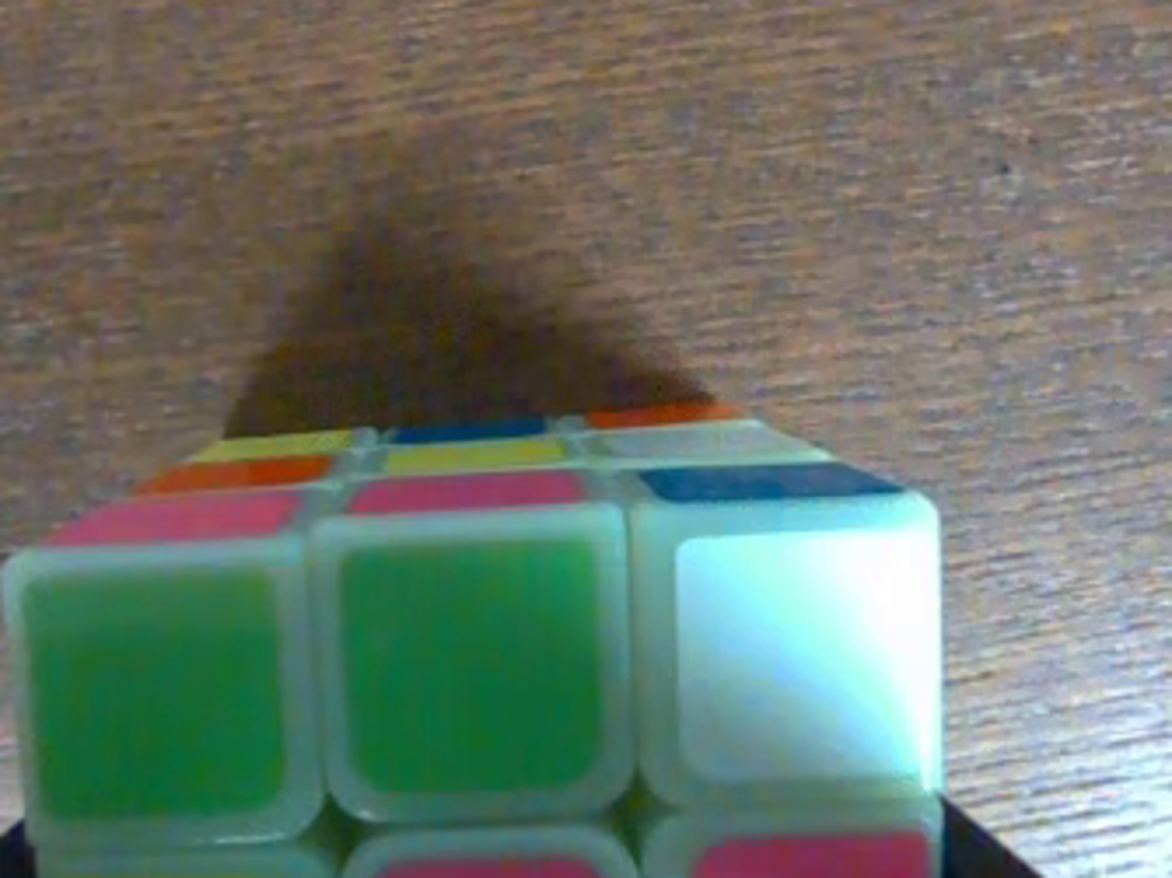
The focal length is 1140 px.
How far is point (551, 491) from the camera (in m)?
0.076
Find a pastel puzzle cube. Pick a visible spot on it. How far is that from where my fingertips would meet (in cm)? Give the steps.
Where the fingertips would meet: pixel (497, 818), depth ≈ 9.5 cm
Pastel puzzle cube: pixel (155, 599), depth ≈ 6.8 cm
Ahead = object depth - fingertip depth = 6.8 - 9.5 = -2.7 cm
Right of the fingertips ≈ -2.0 cm
Down from the fingertips ≈ -2.3 cm
Distance = √(ahead² + right² + down²) = √((-2.7)² + (-2.0)² + (-2.3)²) = 4.1 cm
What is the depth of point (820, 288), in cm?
12.3
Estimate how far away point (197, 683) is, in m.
0.069
